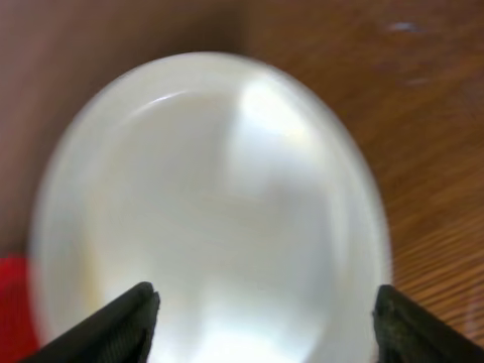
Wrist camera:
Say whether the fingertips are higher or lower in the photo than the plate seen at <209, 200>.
lower
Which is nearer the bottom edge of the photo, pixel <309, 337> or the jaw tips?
pixel <309, 337>
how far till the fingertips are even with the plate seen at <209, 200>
8.2 centimetres
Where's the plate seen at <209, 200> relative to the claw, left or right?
left
